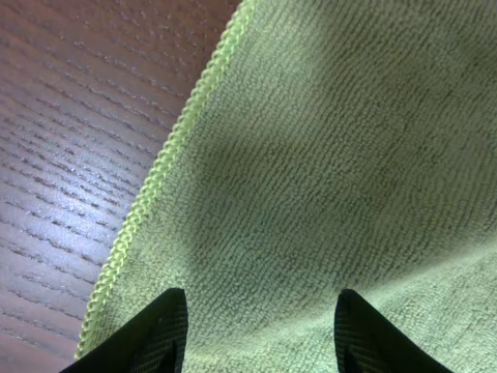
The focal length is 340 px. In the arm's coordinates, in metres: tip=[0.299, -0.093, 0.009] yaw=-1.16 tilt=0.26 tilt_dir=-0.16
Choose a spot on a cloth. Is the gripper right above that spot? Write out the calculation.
Cloth: at (370, 169)
Spot straight below the gripper: (246, 269)
Offset right in the picture: about 0.042 m
Offset up in the picture: about 0.035 m
Picture right, in the arm's axes = (cos(yaw), sin(yaw)) = (cos(-1.16), sin(-1.16)) = (0.399, -0.917)
Picture up, in the arm's axes = (-sin(yaw), cos(yaw)) = (0.917, 0.399)
Move = offset right * picture right + offset up * picture up = 0.042 * (0.399, -0.917) + 0.035 * (0.917, 0.399) = (0.049, -0.025) m
Goal = tip + move = (0.299, -0.093) + (0.049, -0.025) = (0.348, -0.118) m
Distance to move = sqrt(0.049^2 + (-0.025)^2) = 0.055 m
Lined up (within 0.02 m)? 0.055 >= 0.02, so no
